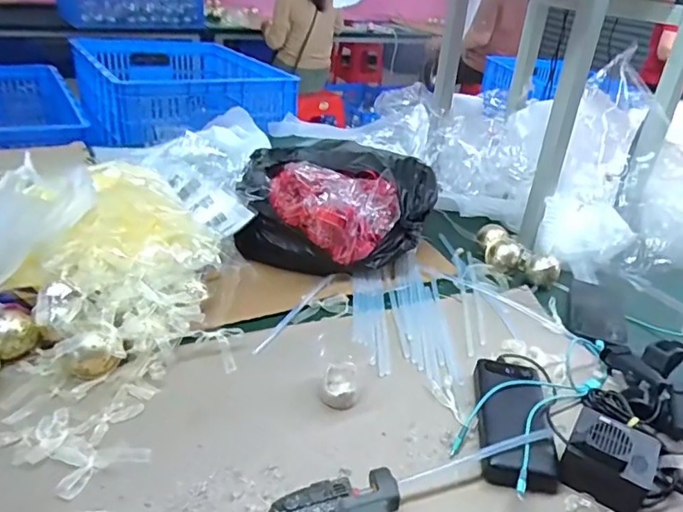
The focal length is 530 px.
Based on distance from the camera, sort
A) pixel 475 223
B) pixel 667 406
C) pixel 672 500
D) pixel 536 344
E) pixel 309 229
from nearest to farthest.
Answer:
pixel 672 500
pixel 667 406
pixel 536 344
pixel 309 229
pixel 475 223

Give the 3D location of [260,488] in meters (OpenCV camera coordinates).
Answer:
(-0.073, 0.211, 0.485)

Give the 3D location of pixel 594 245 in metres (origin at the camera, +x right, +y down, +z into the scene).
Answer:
(0.421, -0.018, 0.859)

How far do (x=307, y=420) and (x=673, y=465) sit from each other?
1.216 feet

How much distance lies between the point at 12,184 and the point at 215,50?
5.535ft

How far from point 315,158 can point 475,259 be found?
0.333 meters

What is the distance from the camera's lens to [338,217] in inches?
28.41

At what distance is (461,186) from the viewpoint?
1.082 metres

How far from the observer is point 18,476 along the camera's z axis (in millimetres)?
477

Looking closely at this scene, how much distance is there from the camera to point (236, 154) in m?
0.917

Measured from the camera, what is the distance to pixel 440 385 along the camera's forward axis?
615 millimetres

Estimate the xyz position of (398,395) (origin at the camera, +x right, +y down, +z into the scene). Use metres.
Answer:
(0.065, 0.159, 0.601)

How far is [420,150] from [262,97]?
632mm

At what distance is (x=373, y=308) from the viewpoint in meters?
0.753

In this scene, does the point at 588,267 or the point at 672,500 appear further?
the point at 588,267

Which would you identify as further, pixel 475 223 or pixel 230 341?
pixel 475 223

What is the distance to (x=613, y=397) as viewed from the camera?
58.8cm

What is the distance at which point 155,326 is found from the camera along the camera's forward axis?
0.614 meters

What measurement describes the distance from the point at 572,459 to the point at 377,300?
34.6 cm

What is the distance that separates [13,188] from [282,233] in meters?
0.361

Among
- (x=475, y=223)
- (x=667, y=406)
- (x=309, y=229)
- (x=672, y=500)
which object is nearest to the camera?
(x=672, y=500)

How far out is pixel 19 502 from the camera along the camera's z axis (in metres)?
0.455

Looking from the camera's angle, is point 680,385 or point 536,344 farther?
point 536,344
